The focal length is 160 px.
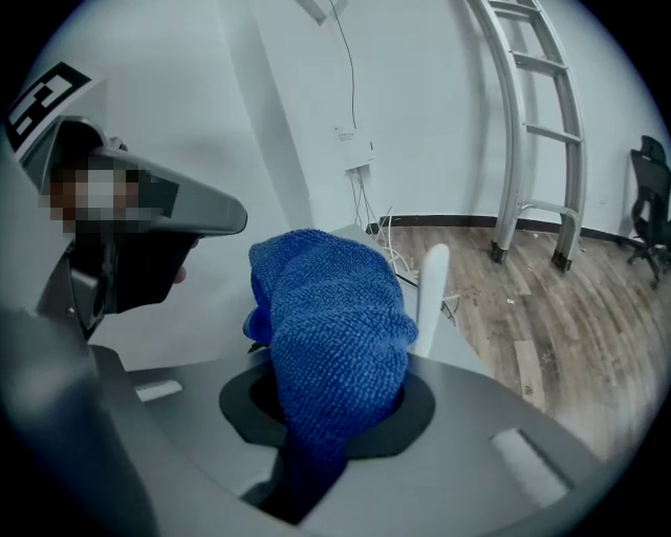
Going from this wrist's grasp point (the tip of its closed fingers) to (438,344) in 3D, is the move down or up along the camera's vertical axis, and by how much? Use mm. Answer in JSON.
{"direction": "down", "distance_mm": 40}

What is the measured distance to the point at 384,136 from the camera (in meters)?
0.795

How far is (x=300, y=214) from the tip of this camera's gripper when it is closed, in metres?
0.420

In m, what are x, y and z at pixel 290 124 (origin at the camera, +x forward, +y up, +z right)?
(0.309, 0.349, -0.109)

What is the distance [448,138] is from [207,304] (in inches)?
50.99

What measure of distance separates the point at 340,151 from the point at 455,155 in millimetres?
721

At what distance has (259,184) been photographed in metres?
0.388

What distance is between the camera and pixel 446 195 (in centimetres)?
86.7

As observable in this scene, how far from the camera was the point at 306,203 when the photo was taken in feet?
1.410

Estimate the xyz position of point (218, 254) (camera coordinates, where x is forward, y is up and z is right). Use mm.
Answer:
(307, 25, -259)

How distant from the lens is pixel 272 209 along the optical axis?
43.8 centimetres

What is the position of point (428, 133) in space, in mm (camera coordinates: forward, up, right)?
(687, 767, 542)

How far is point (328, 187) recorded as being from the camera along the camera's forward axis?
509 millimetres

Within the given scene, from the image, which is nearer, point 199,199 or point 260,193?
point 199,199

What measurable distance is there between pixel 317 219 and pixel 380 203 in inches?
31.27

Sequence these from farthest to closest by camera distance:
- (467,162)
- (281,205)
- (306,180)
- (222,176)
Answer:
(467,162), (281,205), (306,180), (222,176)

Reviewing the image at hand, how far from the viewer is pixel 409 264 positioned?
777 millimetres

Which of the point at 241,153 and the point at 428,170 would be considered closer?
the point at 241,153

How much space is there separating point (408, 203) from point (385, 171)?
0.272 m

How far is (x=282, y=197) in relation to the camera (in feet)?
1.456

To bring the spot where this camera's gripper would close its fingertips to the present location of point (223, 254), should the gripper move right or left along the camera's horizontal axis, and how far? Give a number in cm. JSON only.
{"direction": "left", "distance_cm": 24.7}

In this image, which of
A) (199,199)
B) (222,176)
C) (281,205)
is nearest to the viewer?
(199,199)

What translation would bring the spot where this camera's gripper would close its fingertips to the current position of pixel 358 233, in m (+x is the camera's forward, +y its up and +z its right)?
(0.253, 0.127, 0.060)

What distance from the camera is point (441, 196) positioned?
88.2cm

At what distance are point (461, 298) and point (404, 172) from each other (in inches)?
32.02

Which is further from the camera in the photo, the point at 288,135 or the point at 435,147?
the point at 435,147

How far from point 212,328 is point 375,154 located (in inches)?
45.80
